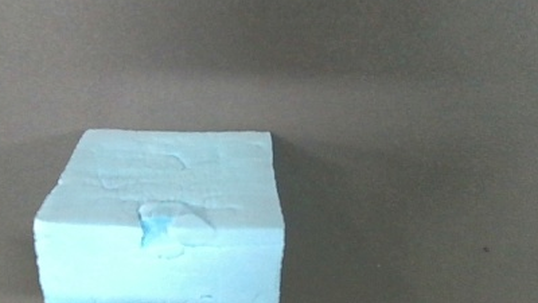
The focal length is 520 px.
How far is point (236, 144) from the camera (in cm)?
15.8
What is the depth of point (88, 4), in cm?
15.2
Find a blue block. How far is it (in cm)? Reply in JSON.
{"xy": [163, 264], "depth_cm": 12.0}
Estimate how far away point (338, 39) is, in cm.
15.2
